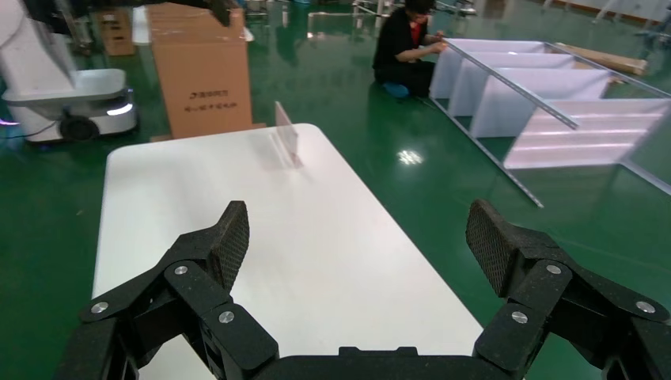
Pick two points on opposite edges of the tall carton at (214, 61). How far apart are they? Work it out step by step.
True size ≈ 39.3 cm
Endpoints: (157, 70), (248, 57)
Size in pixels = √((248 - 157)² + (70 - 57)²) = 92 px
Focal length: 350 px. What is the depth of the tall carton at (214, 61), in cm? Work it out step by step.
Depth = focal length · true size / size in pixels = 350 · 39.3 / 92 = 149.5 cm
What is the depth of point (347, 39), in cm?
389.5
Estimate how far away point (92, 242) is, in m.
1.43
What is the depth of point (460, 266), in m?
1.48
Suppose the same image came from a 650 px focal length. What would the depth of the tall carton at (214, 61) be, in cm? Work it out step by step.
Depth = focal length · true size / size in pixels = 650 · 39.3 / 92 = 277.7 cm
